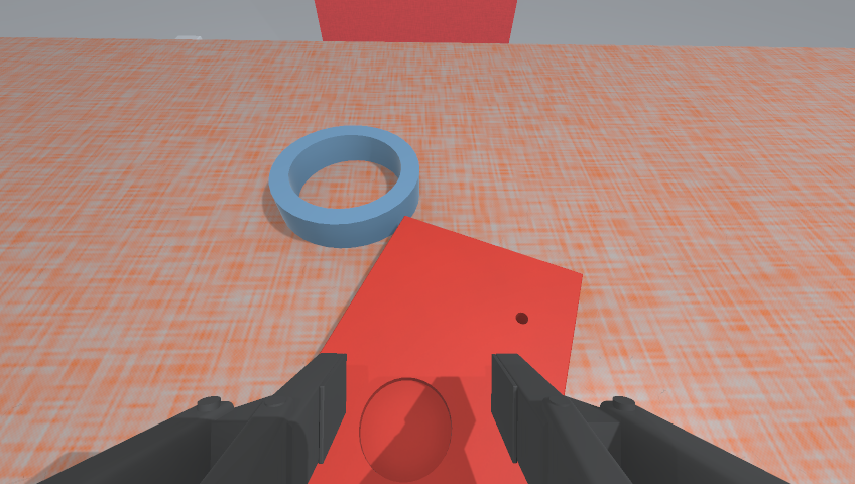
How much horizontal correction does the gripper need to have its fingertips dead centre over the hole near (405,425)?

1.0 centimetres.

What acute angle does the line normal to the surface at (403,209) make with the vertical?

90°.

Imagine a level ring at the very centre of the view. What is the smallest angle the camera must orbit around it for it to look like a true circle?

38°.

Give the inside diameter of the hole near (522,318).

0.7 centimetres.

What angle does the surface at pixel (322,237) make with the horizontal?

90°.

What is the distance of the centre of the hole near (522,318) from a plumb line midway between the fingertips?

6.6 centimetres.

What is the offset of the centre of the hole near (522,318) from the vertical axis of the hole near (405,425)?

7.6 centimetres.

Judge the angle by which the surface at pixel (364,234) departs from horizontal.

90°.

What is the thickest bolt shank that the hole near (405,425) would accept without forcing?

3.9 centimetres.

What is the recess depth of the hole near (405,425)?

0.5 centimetres.

